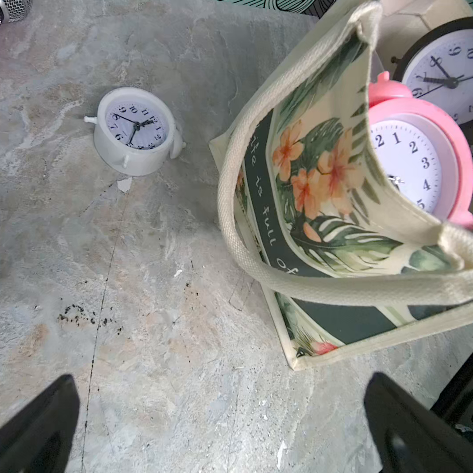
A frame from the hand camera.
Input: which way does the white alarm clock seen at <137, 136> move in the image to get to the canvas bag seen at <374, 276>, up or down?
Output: Down.
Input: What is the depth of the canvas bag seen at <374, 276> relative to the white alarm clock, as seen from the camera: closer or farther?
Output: Closer.
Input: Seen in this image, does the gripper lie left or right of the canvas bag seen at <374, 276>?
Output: Left.
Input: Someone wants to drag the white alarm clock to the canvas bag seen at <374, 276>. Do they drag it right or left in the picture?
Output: Right.
